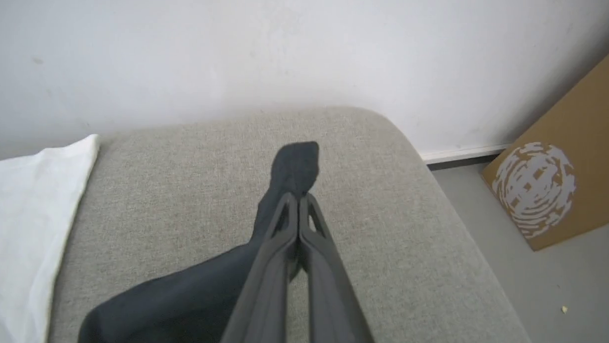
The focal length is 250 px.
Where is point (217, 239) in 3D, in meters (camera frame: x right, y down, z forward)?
(-0.075, 0.058, 0.208)

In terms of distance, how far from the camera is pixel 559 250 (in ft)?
1.937

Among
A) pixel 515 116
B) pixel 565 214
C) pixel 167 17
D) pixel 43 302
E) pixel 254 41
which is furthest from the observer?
pixel 515 116

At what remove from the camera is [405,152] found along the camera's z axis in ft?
1.017

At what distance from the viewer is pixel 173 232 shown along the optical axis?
0.683 feet

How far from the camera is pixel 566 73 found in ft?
1.689

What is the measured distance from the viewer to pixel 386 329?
0.181 metres

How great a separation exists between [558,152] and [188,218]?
72.3 cm

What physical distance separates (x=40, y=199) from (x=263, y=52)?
306 mm

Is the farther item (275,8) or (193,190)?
(275,8)

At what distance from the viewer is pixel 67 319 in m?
0.162

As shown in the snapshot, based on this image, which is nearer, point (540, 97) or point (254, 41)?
point (254, 41)

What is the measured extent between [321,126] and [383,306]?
8.35 inches

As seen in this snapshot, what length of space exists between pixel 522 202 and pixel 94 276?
0.822 metres

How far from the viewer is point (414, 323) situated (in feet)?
0.609

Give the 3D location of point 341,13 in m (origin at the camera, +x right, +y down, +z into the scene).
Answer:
(0.050, -0.213, 0.326)

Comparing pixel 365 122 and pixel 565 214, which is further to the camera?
pixel 565 214

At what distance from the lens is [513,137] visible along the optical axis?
2.265 ft

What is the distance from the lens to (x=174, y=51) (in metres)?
0.319

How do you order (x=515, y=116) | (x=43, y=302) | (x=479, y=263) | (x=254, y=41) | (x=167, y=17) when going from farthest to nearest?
1. (x=515, y=116)
2. (x=254, y=41)
3. (x=167, y=17)
4. (x=479, y=263)
5. (x=43, y=302)

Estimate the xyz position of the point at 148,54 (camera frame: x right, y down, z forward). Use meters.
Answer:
(-0.209, -0.156, 0.314)

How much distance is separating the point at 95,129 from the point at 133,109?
0.085 metres

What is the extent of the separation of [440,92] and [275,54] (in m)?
0.343
